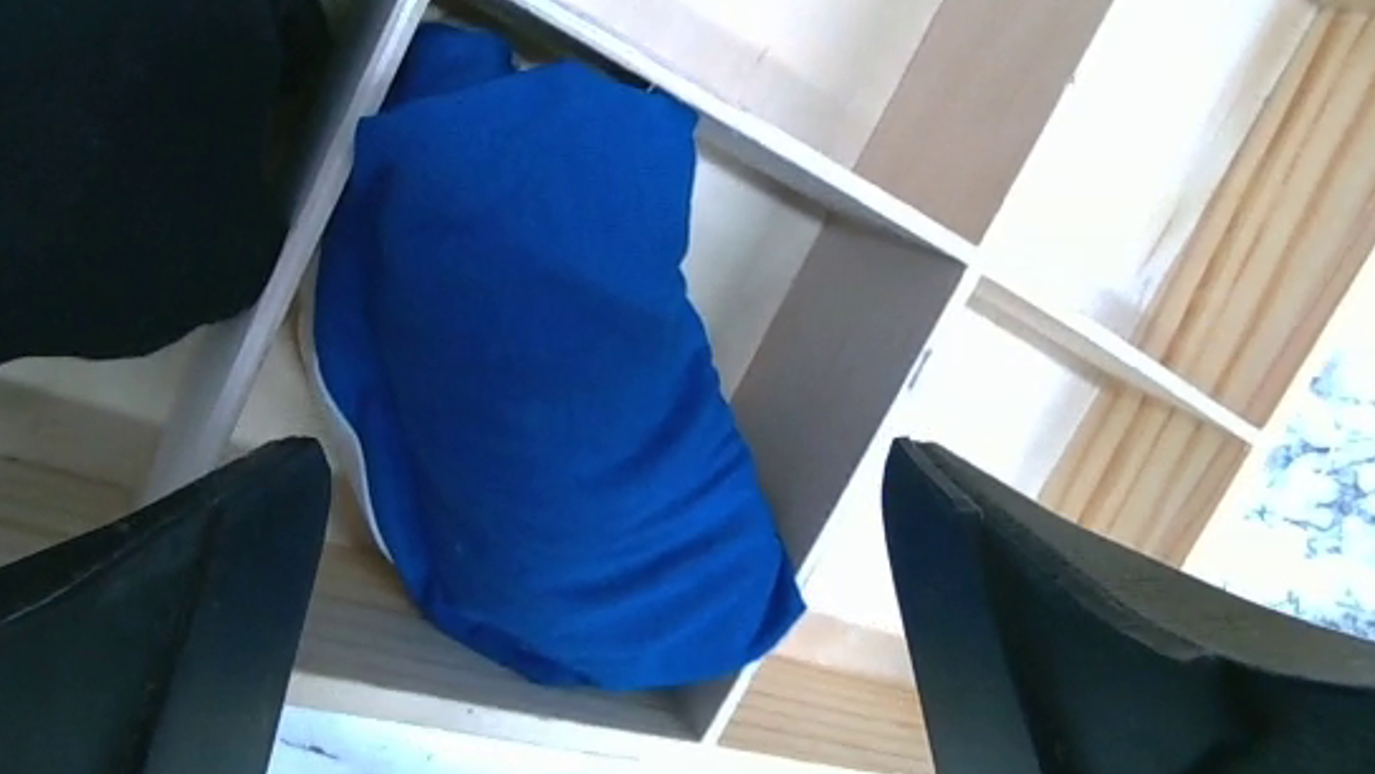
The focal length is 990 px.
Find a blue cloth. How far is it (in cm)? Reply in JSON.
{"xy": [514, 350], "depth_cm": 14.8}
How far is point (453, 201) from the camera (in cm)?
13.5
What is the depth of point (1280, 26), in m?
0.253
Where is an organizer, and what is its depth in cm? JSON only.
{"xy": [1047, 24], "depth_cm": 18.5}
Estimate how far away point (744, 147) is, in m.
0.174
